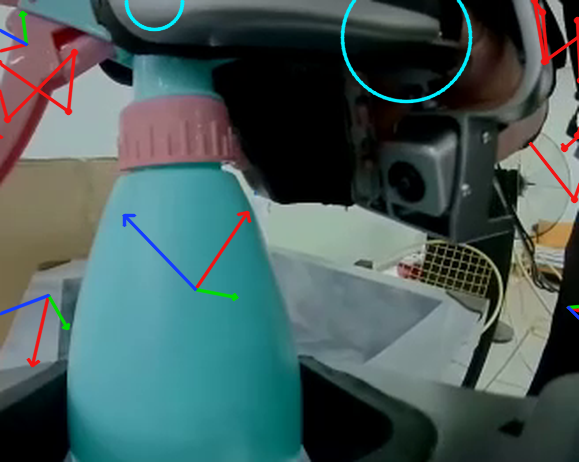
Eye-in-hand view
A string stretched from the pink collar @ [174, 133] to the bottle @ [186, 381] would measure 7 centimeters.
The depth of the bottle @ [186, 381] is 6 centimeters.
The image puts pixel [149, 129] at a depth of 7 centimeters.
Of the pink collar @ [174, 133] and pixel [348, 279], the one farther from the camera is pixel [348, 279].
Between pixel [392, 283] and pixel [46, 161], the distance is 63 centimeters.
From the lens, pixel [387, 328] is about 38 centimeters away.
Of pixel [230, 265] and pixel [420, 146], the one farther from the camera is pixel [420, 146].
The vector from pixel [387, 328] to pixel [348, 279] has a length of 9 centimeters.
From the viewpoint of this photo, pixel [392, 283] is 38 centimeters away.
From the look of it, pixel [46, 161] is 36 centimeters from the camera.
